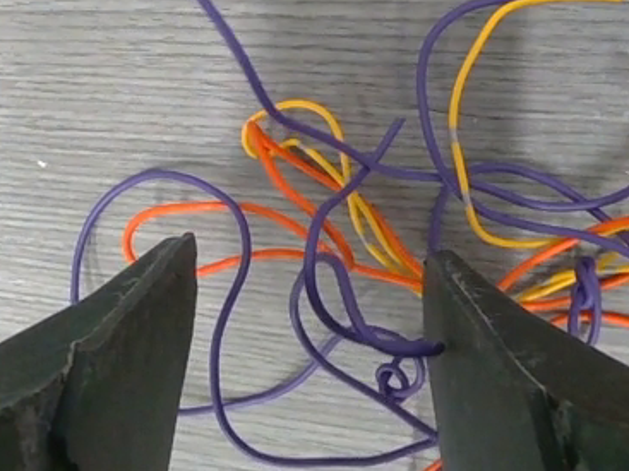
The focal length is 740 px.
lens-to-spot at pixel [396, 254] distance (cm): 17.1
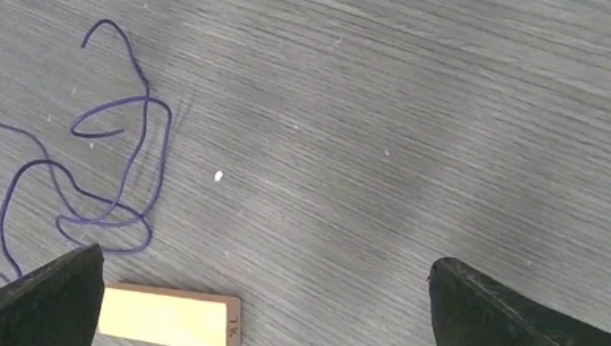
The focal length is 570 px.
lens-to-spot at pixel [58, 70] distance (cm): 31.2
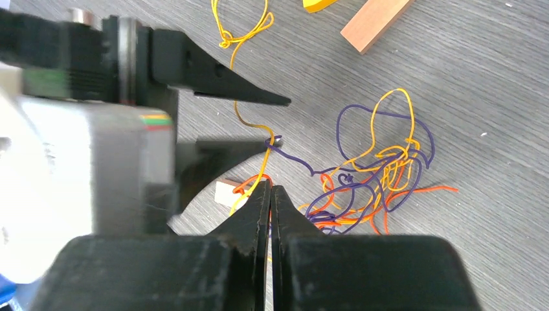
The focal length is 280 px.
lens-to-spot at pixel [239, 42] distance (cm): 29.5
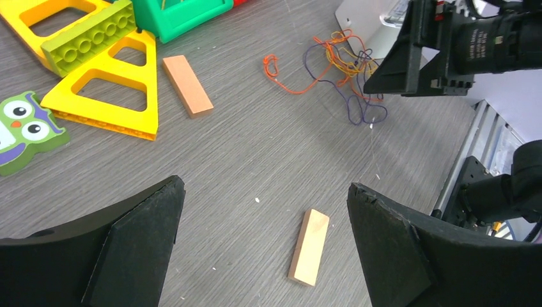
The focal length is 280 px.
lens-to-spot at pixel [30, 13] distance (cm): 25.9
